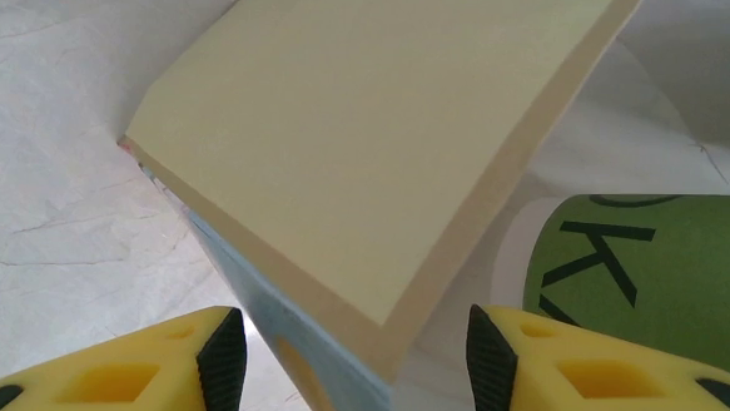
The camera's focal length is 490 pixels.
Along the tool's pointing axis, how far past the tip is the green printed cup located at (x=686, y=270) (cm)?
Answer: 2.7 centimeters
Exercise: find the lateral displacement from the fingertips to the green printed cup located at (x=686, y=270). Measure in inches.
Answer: right: 3.3 inches
